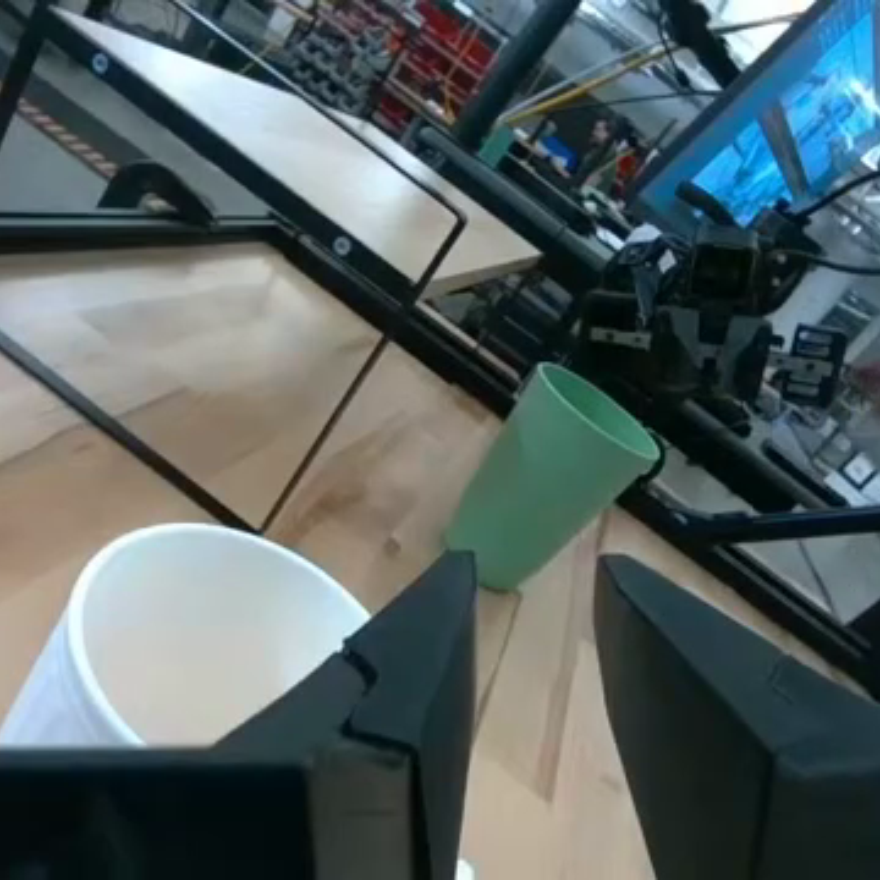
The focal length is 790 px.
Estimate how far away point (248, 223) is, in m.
0.83
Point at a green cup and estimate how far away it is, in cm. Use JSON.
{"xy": [570, 451], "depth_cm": 52.1}
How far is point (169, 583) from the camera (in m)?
0.22
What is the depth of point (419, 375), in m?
0.83
